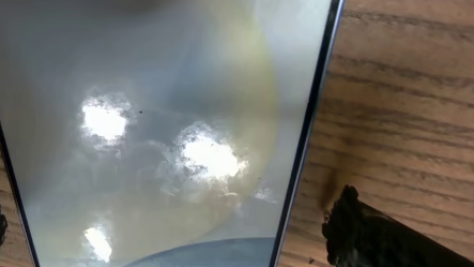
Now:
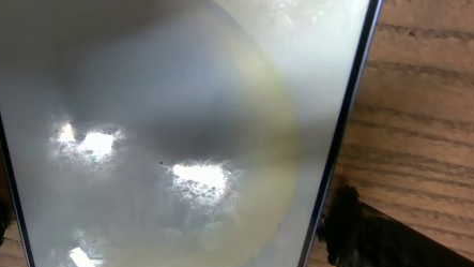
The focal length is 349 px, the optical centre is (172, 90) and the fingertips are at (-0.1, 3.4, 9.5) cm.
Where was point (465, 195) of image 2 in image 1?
[453, 155]
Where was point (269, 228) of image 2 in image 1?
[250, 183]
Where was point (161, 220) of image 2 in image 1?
[148, 175]
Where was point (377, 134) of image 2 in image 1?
[361, 89]
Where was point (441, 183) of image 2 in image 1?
[428, 142]
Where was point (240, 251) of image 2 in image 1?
[223, 206]
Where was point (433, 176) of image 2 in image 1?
[420, 134]
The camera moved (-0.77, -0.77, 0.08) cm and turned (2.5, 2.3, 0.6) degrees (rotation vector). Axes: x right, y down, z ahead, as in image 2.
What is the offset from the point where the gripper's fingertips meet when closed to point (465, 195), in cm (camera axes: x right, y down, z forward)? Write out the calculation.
In image 1: (453, 155)
Lens distortion: small
Corrected for the turn = (453, 155) rotated by (-2.5, -2.3, -0.6) degrees = (434, 166)
Parallax in x = 434 - 465 = -31 px
Pixels from centre = 434 - 172 = 262 px
Depth = (focal length * move right - pixels from centre * move ahead) / parallax = (349 * (-0.77) - 262 * 0.08) / (-31) = (-268.73 - 20.96) / (-31) = -289.69 / (-31) = 9.3 cm
Right of the camera: about 8.0 cm
Down from the camera: about 2.9 cm
From the fingertips = (right, down, depth) - fingertips = (8.0, 2.9, 9.3) - (-0.1, 3.4, 9.5) = (8.1, -0.5, -0.2) cm
Between the fingers? no
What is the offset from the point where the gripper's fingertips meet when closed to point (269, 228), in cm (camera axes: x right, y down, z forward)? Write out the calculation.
In image 1: (250, 183)
Lens distortion: small
Corrected for the turn = (250, 183) rotated by (-2.5, -2.3, -0.6) degrees = (237, 198)
Parallax in x = 237 - 269 = -32 px
Pixels from centre = 237 - 172 = 65 px
Depth = (focal length * move right - pixels from centre * move ahead) / parallax = (349 * (-0.77) - 65 * 0.08) / (-32) = (-268.73 - 5.2) / (-32) = -273.93 / (-32) = 8.6 cm
Right of the camera = (x - centre x) * depth / focal length = (269 - 172) * 8.6 / 349 = 2.4 cm
Down from the camera = (y - centre y) * depth / focal length = (228 - 90) * 8.6 / 349 = 3.4 cm
From the fingertips = (right, down, depth) - fingertips = (2.4, 3.4, 8.6) - (-0.1, 3.4, 9.5) = (2.5, 0.0, -0.9) cm
Between the fingers? maybe
